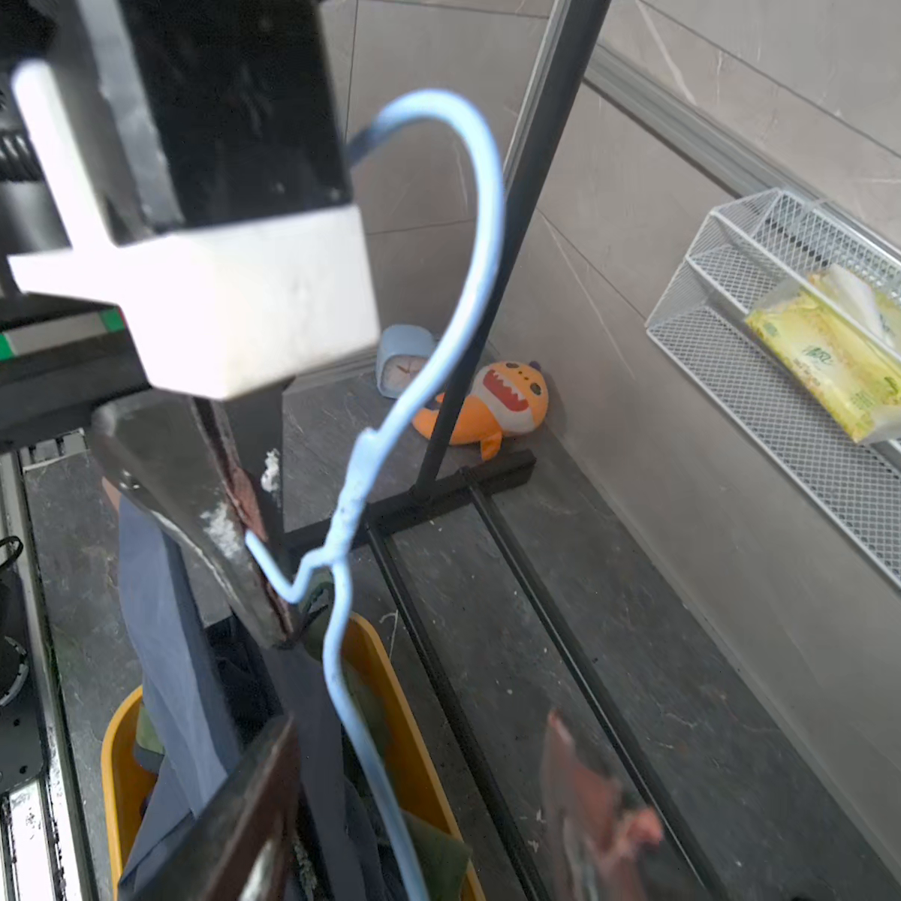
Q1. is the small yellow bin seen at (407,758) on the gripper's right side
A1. No.

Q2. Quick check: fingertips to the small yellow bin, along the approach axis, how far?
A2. 23.6 centimetres.

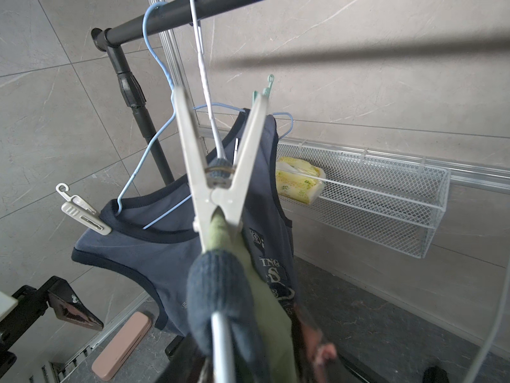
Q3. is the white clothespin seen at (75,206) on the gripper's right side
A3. No.

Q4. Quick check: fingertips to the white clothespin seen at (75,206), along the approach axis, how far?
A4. 15.6 centimetres.

